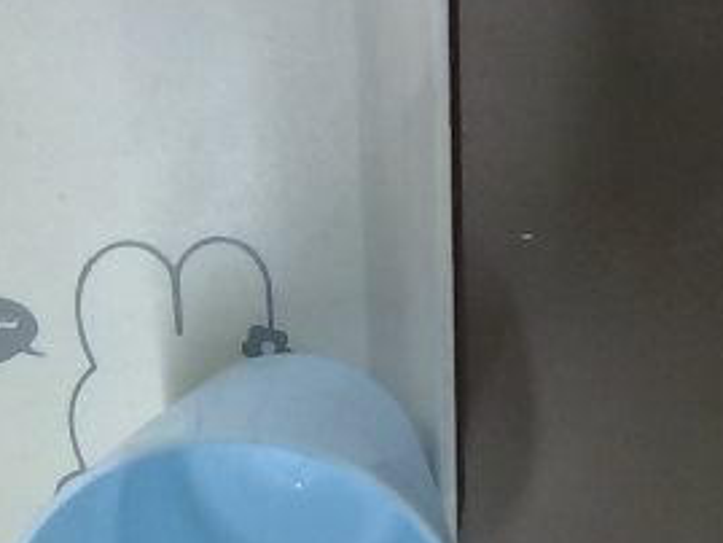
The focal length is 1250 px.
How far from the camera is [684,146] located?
258mm

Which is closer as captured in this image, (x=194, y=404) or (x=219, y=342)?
(x=194, y=404)

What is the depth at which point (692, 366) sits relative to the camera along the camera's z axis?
268 millimetres

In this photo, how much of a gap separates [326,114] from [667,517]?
0.117 metres

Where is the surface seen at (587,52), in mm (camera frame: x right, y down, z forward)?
(46, -45, 256)

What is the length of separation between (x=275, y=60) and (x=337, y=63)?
0.041 feet

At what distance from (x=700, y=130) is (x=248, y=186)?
0.312 ft

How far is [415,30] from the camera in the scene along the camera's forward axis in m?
0.255

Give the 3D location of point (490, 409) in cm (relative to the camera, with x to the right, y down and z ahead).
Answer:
(2.9, 3.1, 27.4)

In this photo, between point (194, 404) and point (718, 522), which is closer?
point (194, 404)

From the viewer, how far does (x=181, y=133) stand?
26.4 cm

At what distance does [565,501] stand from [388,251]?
70 mm

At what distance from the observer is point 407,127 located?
0.260 metres

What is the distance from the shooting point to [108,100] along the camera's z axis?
26.4cm

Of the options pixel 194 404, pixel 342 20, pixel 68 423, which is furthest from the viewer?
pixel 68 423

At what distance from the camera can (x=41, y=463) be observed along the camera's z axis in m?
0.283

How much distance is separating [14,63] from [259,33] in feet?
0.165

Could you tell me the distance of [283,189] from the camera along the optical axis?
0.265 m

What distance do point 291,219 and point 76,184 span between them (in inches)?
1.78

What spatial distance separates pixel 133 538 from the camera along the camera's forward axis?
24.1cm

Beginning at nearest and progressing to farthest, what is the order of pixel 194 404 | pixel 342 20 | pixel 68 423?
pixel 194 404 < pixel 342 20 < pixel 68 423

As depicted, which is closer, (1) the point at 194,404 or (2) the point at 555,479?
(1) the point at 194,404

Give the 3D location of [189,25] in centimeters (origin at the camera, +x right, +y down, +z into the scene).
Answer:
(-3.4, -4.9, 26.0)
